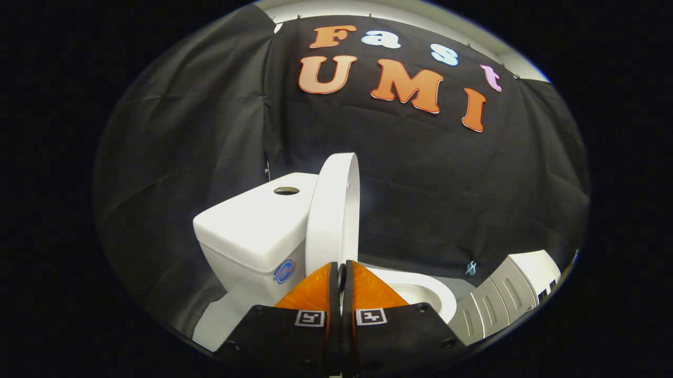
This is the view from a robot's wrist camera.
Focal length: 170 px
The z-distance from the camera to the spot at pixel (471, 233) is 95.4 cm.
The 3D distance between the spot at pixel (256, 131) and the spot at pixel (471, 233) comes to 166.6 cm.
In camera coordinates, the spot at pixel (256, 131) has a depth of 92.3 cm.
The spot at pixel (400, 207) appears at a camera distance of 100.1 cm.
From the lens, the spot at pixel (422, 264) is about 109.3 cm away.
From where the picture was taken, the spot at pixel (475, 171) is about 83.7 cm away.
